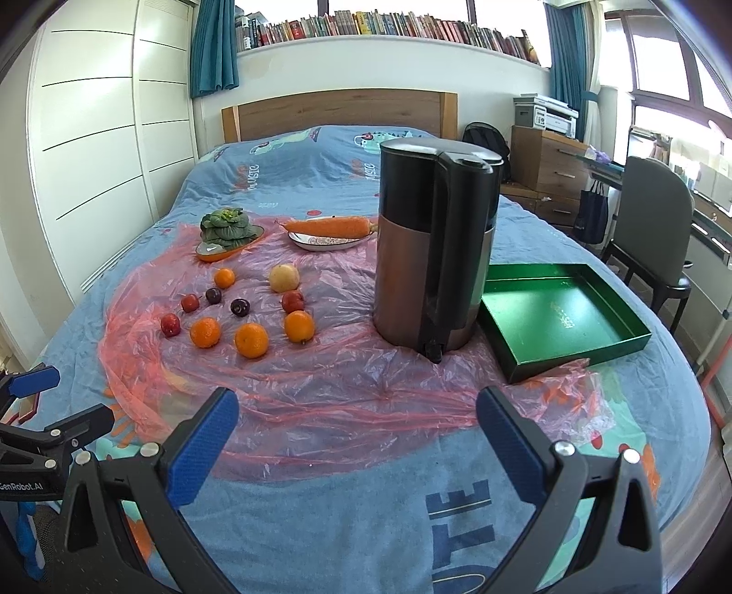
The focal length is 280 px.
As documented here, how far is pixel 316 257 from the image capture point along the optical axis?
20.41 inches

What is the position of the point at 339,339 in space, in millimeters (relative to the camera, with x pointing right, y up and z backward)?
(-23, -41, -350)

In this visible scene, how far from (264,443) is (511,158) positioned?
219.0 centimetres

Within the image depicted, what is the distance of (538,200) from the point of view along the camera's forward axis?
1.456 meters

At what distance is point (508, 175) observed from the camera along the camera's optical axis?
1.536 meters

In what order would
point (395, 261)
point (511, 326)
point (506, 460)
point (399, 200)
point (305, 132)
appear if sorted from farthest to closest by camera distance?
point (305, 132), point (511, 326), point (395, 261), point (399, 200), point (506, 460)

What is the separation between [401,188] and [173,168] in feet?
5.854

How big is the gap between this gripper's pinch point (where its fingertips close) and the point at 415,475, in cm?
14.6

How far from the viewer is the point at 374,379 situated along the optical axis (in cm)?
29.4

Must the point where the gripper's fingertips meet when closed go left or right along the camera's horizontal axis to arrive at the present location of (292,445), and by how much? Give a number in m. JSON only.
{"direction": "left", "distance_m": 0.063}

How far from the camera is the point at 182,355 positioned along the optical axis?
33.0 cm

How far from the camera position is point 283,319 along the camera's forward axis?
0.389 meters

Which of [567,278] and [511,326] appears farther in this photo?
[567,278]

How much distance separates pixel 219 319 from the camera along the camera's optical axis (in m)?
0.393

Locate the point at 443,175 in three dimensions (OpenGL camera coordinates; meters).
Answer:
(0.066, 0.101, -0.194)

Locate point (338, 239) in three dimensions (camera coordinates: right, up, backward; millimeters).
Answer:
(-44, 150, -614)

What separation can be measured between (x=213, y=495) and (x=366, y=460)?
148mm

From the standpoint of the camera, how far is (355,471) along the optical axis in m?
0.216

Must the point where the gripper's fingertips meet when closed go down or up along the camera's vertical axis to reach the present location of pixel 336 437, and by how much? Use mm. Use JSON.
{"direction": "down", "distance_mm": 85}

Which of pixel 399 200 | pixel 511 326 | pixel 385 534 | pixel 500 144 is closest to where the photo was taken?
pixel 385 534

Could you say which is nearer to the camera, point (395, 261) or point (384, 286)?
point (395, 261)

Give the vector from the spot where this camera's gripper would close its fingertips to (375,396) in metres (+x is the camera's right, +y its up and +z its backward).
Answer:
(0.017, -0.056, -0.149)

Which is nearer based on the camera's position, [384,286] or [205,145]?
[384,286]

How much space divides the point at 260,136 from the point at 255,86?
0.397 m

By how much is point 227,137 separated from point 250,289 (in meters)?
1.699

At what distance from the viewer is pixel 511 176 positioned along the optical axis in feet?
5.108

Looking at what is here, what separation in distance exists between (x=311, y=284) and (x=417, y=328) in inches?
7.55
